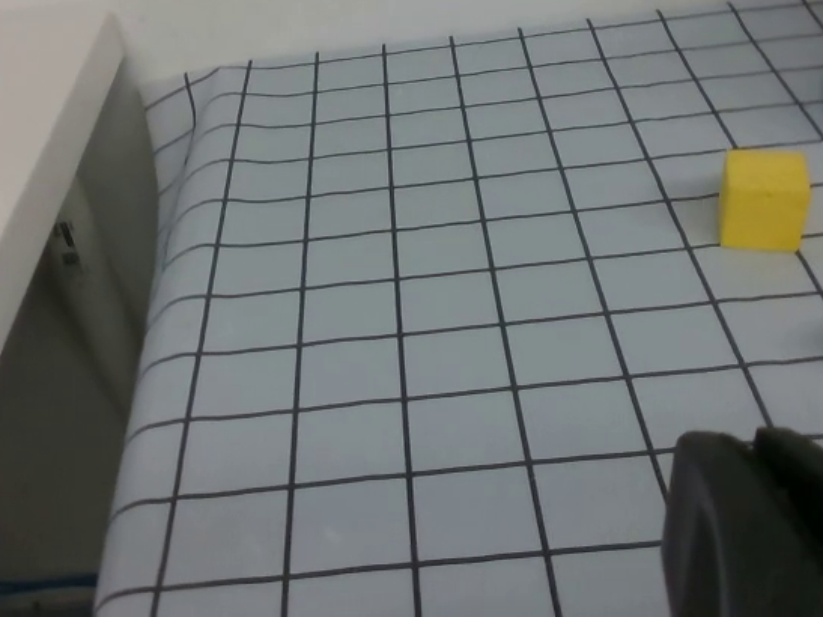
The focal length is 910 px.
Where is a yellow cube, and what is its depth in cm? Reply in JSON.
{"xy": [763, 197], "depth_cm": 45.0}
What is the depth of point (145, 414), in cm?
43.2
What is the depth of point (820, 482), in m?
0.099
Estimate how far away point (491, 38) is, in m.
0.693
